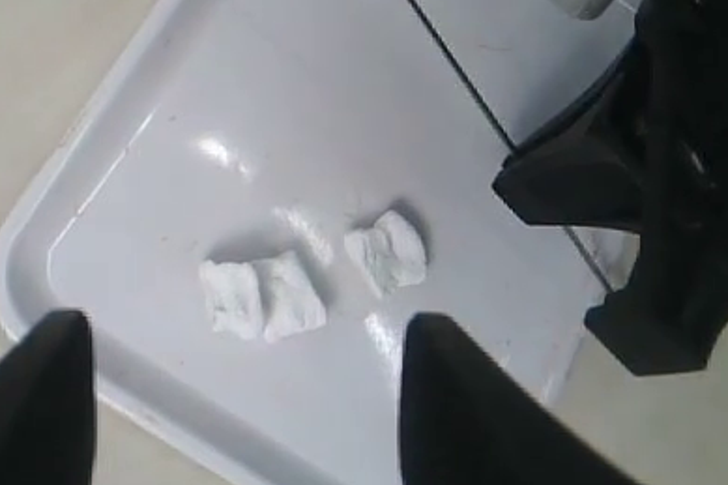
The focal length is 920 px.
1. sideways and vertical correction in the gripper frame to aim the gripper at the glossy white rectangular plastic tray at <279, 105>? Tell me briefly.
Move the gripper 12 mm right and 40 mm down.
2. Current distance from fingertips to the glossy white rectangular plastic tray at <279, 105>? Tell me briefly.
Close to 228 mm.
